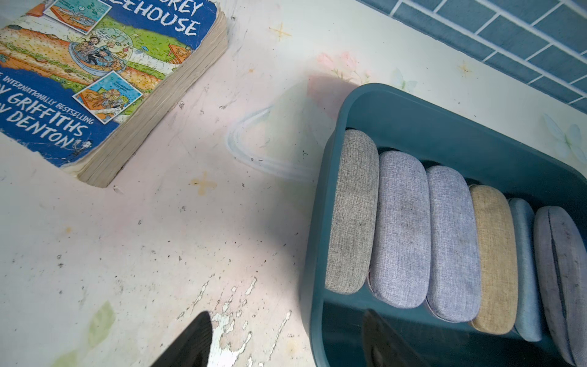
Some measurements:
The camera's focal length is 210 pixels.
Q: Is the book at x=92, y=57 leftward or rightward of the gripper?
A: Looks like left.
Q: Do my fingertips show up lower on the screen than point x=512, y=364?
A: No.
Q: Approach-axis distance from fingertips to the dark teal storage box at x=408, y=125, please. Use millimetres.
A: Estimated 173 millimetres.
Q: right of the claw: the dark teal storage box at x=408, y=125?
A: Yes.
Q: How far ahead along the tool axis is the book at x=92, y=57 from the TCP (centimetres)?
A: It's 14.8 centimetres.
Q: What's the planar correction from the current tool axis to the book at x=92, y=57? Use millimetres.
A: It's 170 millimetres left and 106 millimetres up in the gripper's frame.
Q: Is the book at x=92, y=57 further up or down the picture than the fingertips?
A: The book at x=92, y=57 is further up in the picture.
